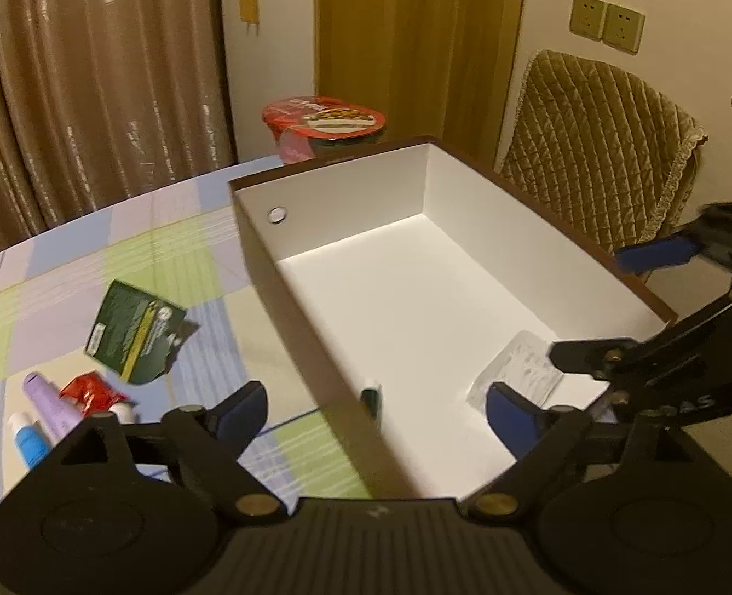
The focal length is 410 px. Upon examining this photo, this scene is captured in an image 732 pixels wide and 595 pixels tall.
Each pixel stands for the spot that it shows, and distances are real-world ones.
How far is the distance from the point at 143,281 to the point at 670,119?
0.844m

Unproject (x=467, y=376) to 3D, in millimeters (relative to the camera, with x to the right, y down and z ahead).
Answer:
(94, 74, 366)

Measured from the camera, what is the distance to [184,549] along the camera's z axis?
0.048 metres

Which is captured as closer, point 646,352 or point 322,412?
point 646,352

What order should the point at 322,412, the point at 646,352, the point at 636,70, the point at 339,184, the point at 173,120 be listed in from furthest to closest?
the point at 173,120
the point at 636,70
the point at 339,184
the point at 322,412
the point at 646,352

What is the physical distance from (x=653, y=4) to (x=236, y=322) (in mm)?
878

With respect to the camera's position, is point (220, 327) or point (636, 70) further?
point (636, 70)

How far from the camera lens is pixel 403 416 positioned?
1.104ft

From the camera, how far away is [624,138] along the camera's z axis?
0.613m

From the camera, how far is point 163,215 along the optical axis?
541mm

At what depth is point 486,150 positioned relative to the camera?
99.0cm

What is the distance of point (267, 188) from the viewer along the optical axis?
0.401 m

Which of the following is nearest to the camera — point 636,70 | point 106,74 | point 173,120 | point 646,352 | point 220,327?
point 646,352

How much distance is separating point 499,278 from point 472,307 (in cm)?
5.6

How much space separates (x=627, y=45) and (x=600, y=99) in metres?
0.139

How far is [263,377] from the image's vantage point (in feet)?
1.191

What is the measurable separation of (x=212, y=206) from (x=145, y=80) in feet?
3.300

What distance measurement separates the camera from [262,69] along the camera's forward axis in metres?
0.898

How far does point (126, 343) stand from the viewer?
36.2 cm

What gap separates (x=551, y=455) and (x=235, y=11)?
4.289 feet

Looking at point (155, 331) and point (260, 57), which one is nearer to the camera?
point (155, 331)

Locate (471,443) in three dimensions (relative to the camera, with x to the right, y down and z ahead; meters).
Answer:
(0.087, 0.122, 0.318)

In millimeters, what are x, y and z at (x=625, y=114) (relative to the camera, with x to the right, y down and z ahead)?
(484, -342, 594)
